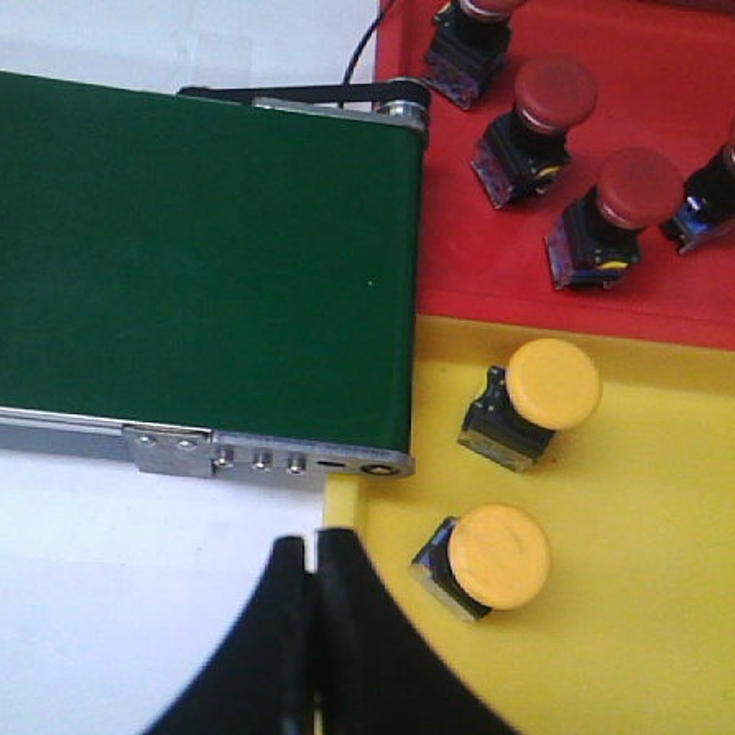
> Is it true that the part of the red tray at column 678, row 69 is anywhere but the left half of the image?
Yes.
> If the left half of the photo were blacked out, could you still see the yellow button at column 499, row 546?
Yes.
